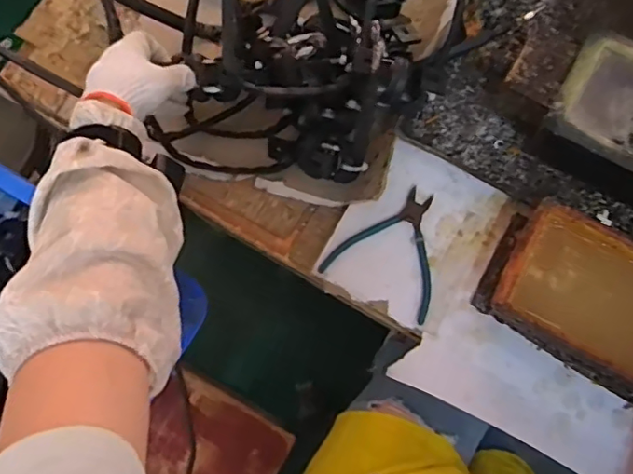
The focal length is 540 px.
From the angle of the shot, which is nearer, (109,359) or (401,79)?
(109,359)

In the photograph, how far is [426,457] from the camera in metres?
0.564

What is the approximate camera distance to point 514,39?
66.3cm

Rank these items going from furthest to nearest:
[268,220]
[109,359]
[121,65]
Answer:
[268,220] → [121,65] → [109,359]

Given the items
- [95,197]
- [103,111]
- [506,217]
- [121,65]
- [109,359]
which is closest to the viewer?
[109,359]

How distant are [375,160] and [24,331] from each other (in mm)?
396

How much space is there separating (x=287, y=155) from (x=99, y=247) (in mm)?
284

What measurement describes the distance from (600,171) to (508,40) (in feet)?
0.704

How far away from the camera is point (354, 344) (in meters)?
1.275

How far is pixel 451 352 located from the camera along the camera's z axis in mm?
566

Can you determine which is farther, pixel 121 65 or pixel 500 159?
pixel 500 159

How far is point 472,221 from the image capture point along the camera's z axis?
60.3 cm

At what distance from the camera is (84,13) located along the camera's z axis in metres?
0.756

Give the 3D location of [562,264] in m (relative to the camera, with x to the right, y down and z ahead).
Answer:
(0.296, 0.033, 0.611)

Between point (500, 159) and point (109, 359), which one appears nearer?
point (109, 359)

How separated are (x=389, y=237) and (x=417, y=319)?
0.098 m

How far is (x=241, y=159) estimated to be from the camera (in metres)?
0.693

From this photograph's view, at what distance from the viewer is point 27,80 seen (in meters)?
0.743

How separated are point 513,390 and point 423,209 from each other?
223mm

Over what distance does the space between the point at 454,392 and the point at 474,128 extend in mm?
309

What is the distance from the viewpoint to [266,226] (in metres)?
0.663

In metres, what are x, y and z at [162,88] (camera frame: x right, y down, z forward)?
(-0.143, -0.142, 0.547)

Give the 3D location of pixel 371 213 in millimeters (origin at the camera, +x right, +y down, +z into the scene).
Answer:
(65, -27, 619)
